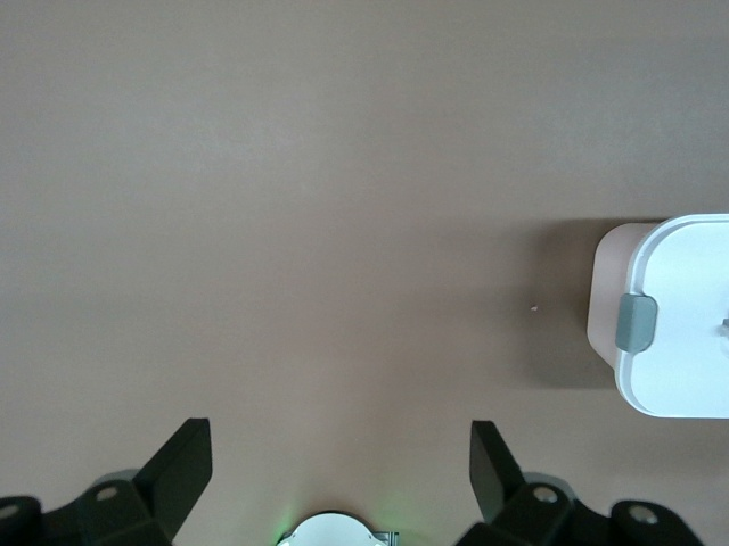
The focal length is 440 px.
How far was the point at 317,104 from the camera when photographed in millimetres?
587

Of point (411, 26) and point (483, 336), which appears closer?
point (411, 26)

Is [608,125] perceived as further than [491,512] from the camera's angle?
Yes

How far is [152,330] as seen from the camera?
660mm

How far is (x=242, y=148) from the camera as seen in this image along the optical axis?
600mm

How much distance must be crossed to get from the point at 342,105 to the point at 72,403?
2.020 ft

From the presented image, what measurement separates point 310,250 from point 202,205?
16.4cm

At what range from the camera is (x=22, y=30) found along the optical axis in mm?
571

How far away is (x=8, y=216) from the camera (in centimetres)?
62.4

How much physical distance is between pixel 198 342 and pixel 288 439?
208mm

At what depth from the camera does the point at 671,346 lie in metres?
0.49

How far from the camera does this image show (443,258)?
0.63m

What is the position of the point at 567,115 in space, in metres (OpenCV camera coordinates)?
(0.267, -0.218, 0.586)

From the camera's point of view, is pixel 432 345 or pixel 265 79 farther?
pixel 432 345

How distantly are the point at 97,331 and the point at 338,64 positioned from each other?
0.52 metres

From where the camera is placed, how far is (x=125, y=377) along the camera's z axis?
67.7cm

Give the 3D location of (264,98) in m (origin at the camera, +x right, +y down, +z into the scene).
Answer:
(-0.138, -0.240, 0.586)
